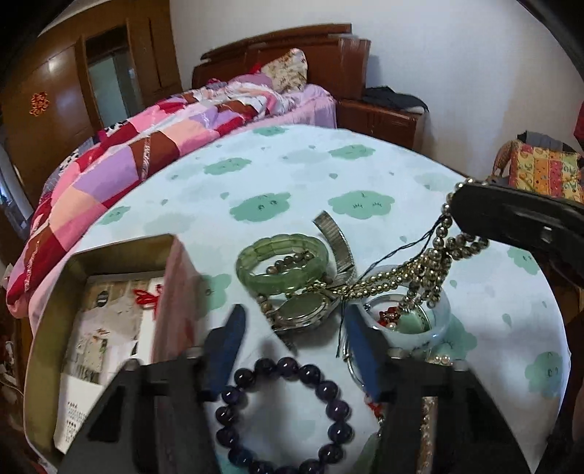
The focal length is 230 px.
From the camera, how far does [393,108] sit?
1046 mm

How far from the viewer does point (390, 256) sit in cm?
17.5

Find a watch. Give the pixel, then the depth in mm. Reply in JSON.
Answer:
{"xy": [303, 310], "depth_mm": 133}

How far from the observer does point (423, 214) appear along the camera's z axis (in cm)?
20.4

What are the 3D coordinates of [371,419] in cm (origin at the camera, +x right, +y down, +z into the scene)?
(4.4, 9.7, 9.7)

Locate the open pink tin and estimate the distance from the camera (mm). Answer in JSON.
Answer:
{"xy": [172, 288], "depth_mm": 122}

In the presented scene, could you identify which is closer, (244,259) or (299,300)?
(299,300)

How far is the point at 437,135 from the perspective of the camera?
119.7 cm

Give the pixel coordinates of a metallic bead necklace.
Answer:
(420, 270)

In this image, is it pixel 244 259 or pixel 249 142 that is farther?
pixel 249 142

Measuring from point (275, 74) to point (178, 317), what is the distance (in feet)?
5.360

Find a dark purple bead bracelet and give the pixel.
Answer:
(288,412)

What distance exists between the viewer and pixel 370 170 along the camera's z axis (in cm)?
26.1

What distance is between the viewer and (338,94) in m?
1.210

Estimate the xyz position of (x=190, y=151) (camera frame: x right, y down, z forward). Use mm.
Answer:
(-398, -382, 733)

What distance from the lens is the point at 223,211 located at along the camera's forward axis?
9.09 inches

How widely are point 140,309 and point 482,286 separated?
0.290 m

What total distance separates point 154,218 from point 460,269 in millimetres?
329

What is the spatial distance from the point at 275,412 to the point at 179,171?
0.342 metres

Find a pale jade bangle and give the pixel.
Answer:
(412, 328)

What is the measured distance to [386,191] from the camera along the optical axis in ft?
0.762

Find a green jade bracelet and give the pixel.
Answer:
(281, 268)

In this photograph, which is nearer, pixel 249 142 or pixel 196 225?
pixel 196 225
